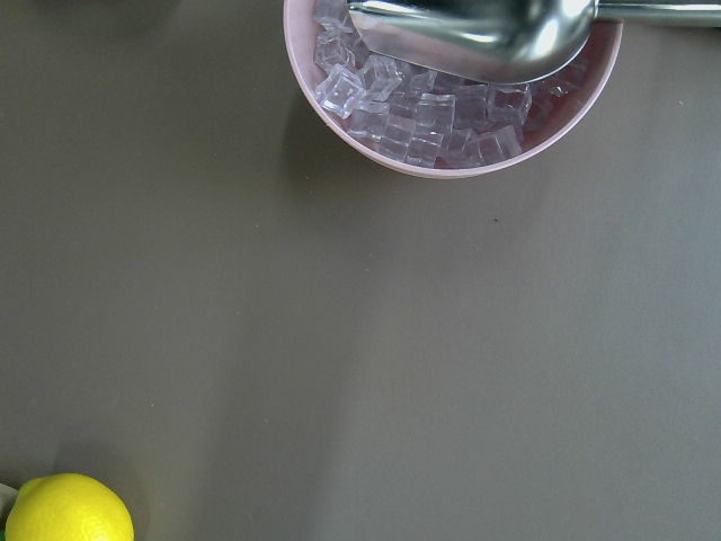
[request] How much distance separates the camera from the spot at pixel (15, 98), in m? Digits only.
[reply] 0.419
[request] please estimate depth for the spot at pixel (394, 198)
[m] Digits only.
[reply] 0.394
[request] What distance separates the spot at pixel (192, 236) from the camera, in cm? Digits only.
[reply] 40.1
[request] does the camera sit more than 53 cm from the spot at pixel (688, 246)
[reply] Nope.
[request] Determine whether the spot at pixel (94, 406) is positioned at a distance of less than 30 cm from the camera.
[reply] Nope.
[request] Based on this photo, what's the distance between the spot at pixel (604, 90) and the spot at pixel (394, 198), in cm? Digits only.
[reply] 17.7
